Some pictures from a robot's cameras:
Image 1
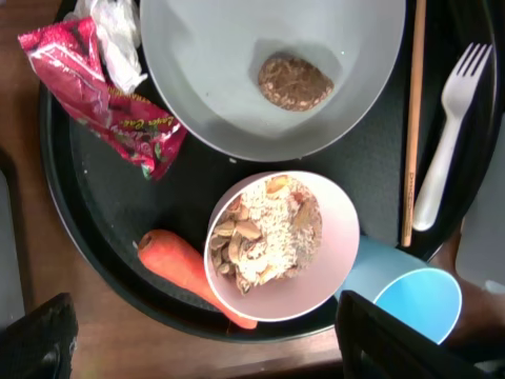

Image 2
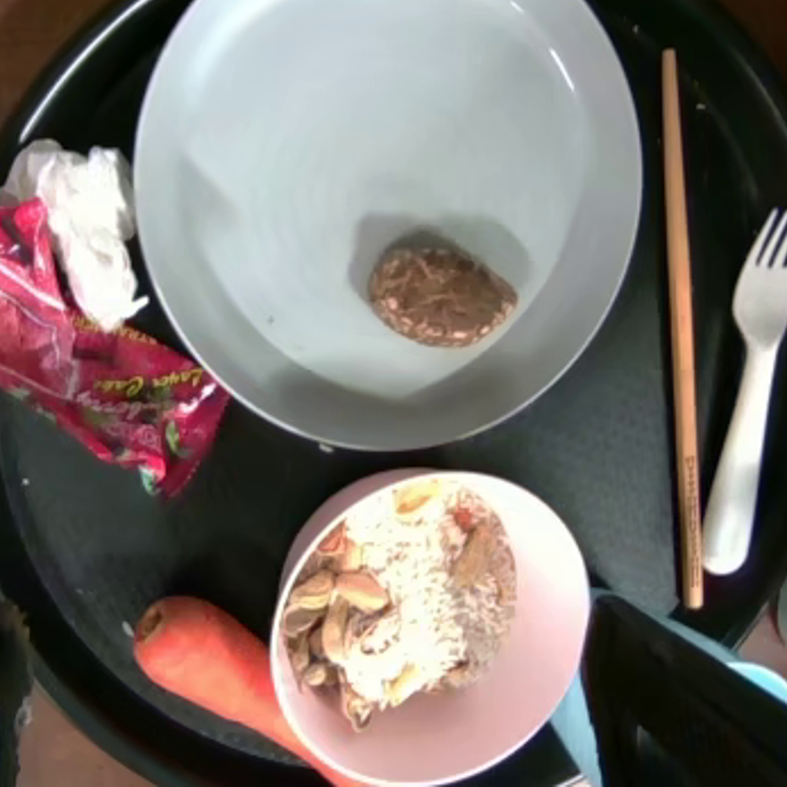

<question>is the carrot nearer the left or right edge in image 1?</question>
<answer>left</answer>
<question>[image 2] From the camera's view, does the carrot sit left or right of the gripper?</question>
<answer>left</answer>
